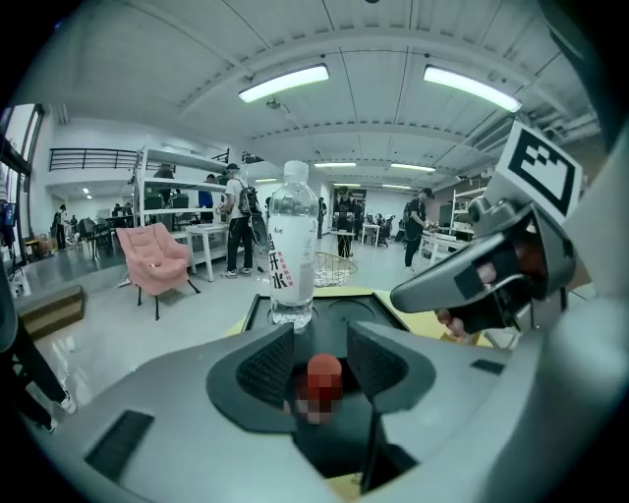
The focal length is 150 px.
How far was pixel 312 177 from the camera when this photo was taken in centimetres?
486.4

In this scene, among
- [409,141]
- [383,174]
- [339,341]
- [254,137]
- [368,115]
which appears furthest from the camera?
[383,174]

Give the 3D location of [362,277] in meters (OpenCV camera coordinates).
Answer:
(0.777, 0.471, 2.471)

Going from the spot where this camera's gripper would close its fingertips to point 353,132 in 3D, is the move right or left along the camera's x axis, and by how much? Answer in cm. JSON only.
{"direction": "right", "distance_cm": 71.9}

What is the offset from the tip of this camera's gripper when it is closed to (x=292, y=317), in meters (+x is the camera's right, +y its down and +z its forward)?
(-0.041, 0.039, 0.081)

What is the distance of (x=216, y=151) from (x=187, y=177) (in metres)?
2.793

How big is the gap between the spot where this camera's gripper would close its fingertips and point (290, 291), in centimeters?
8.0

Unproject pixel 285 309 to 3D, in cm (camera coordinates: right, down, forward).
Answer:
(-4.2, 8.0, 18.8)

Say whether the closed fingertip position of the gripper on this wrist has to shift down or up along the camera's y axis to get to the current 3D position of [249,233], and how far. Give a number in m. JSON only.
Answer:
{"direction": "up", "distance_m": 0.302}

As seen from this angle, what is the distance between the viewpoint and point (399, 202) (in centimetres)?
479.8

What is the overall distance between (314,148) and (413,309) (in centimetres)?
459.0

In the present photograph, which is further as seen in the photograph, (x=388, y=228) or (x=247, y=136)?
(x=388, y=228)

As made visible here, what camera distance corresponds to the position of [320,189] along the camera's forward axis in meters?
4.928

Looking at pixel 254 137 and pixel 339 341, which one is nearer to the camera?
pixel 339 341

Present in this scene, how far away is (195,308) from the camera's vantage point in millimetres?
1252

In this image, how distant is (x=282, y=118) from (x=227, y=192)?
2.012 m

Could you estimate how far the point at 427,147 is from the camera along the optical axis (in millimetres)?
2662

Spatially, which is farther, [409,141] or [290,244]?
[409,141]

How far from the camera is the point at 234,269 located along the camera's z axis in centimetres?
204.7

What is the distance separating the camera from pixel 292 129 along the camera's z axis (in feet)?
9.119

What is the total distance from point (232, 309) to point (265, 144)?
4.046 m

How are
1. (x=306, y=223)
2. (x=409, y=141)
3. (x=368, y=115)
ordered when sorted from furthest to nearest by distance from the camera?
(x=409, y=141), (x=368, y=115), (x=306, y=223)

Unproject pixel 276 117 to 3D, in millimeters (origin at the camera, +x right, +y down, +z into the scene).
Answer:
(-799, -2645, 2319)

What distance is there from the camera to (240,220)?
1.885 m

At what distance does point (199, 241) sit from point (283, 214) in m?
3.463

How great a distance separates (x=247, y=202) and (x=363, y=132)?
2.578 m

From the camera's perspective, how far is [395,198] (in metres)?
4.799
